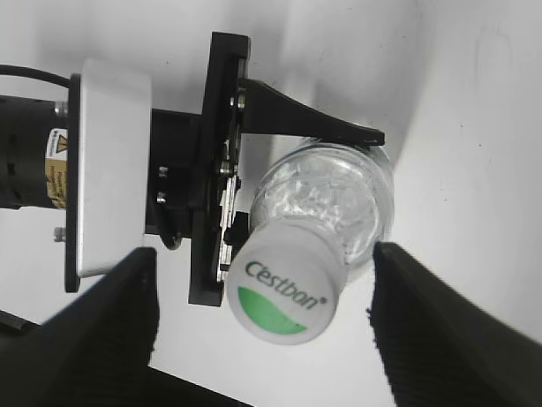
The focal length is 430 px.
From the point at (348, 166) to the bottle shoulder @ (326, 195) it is 2.1 cm.
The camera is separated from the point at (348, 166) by 17.9 cm.
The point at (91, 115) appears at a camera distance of 13.7 cm.
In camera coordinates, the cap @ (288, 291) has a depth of 11.7 cm.
